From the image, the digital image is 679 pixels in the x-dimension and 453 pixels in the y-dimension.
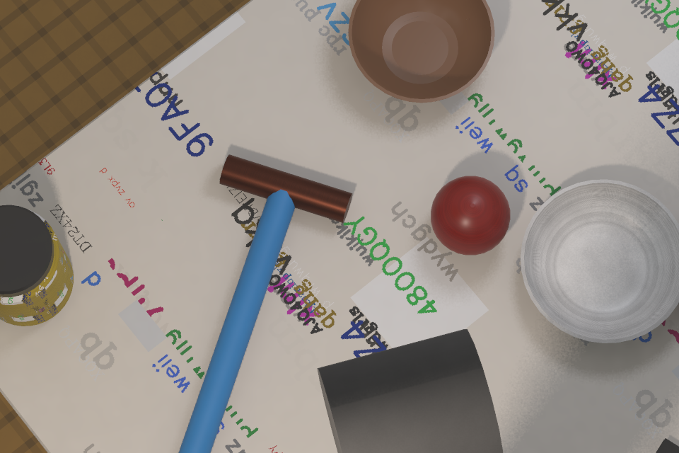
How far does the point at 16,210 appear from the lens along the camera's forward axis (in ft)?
5.67

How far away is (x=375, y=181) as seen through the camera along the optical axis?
1.85 m

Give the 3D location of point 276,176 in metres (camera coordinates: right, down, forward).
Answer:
(-0.053, -0.042, 1.829)

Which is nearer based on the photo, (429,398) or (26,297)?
(429,398)

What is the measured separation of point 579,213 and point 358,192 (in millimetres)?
189

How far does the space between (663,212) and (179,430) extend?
0.44 metres

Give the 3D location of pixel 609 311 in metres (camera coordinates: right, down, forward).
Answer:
(0.227, 0.071, 1.821)

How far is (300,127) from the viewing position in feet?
6.12

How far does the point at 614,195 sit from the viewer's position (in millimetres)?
1831

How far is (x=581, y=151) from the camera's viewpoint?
1860 millimetres

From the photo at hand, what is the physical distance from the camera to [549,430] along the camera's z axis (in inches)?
70.89

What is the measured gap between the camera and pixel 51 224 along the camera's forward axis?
1.85 m

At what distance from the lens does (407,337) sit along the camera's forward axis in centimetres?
182.1

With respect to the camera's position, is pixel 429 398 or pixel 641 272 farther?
pixel 641 272

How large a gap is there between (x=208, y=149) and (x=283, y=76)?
0.302ft

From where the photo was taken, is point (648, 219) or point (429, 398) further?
point (648, 219)

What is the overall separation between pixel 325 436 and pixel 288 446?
0.104 ft
